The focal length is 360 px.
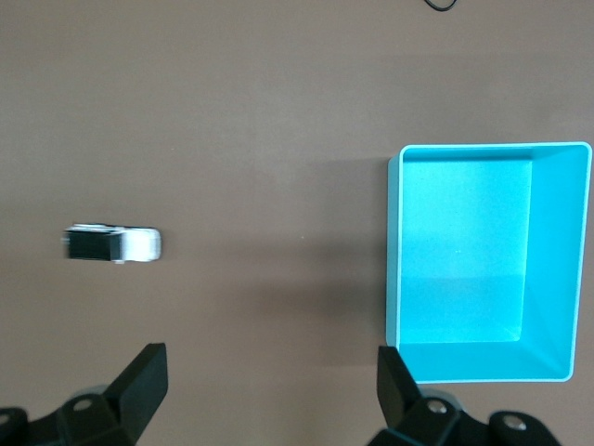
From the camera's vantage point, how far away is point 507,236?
22.15 inches

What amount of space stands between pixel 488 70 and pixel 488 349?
16.91 inches

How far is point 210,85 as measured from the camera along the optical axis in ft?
1.79

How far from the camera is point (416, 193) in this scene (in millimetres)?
557

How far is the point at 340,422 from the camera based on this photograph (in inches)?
23.88

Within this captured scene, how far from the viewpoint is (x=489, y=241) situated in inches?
22.20

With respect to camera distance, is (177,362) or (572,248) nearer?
(572,248)

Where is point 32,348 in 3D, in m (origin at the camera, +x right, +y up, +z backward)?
(-0.449, -0.210, -0.600)

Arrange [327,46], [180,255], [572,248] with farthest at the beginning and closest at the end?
[180,255]
[327,46]
[572,248]

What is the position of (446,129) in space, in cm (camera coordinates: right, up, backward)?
(22.6, 14.5, -54.7)

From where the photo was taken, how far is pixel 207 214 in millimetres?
568

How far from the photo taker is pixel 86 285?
23.06 inches

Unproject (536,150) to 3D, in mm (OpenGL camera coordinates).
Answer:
(324, 100, -485)

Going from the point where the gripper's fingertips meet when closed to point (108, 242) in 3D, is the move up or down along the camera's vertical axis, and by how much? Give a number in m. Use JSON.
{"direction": "up", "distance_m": 0.035}

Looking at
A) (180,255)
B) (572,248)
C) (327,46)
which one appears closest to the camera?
(572,248)

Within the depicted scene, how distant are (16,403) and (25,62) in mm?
562

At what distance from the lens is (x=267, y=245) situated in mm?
573

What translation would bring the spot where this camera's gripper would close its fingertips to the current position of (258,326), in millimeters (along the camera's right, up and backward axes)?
(-56, -108, -425)

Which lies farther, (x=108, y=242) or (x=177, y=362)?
(x=177, y=362)

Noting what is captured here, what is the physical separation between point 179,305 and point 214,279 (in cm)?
7.4

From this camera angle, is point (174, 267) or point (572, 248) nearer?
point (572, 248)

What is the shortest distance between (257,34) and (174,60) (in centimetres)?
13.3

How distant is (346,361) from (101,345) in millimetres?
411

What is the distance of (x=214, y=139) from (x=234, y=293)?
245 mm

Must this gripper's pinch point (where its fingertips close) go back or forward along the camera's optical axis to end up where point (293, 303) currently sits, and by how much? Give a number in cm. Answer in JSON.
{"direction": "forward", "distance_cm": 41.9}

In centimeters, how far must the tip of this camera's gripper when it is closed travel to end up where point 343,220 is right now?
41.5

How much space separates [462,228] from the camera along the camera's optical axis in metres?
0.56
